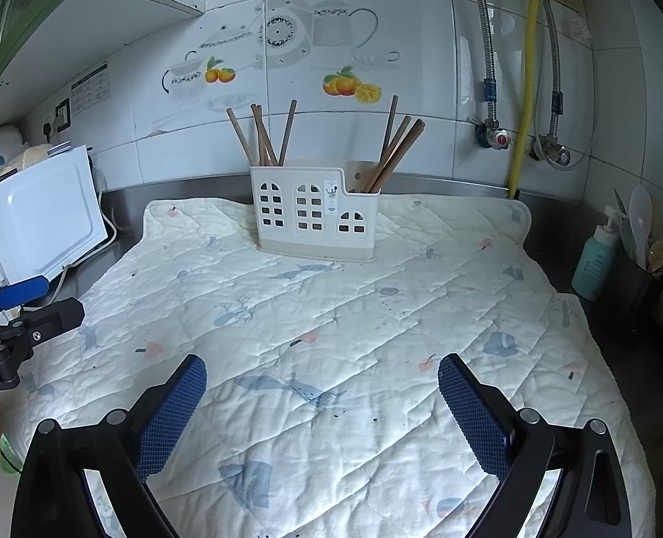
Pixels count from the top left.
what is distance of point (407, 227) to the camera
Tell me briefly.
Answer: Point (407, 227) lies at roughly 493 mm from the camera.
what is distance of point (374, 64) to the camera
Tell me briefly.
Answer: Point (374, 64) lies at roughly 391 mm from the camera.
what is distance of point (400, 218) to the camera
Tell me briefly.
Answer: Point (400, 218) lies at roughly 488 mm from the camera.
what is distance of point (207, 350) to the camera
Tell me briefly.
Answer: Point (207, 350) lies at roughly 274 mm from the camera.
what is distance of point (207, 349) to the camera
Tell me briefly.
Answer: Point (207, 349) lies at roughly 275 mm from the camera.
what is distance of point (348, 67) to the camera
Tell me briefly.
Answer: Point (348, 67) lies at roughly 399 mm from the camera.
Work out how far point (489, 312) is from the camera's viewpoint. Tell me briefly.
Answer: Judging by eye, point (489, 312) is 320 mm from the camera.
If I drew a straight line from point (207, 349) to point (374, 64), how long would it be? Tell me briefly.
Answer: The distance of point (207, 349) from point (374, 64) is about 489 mm.
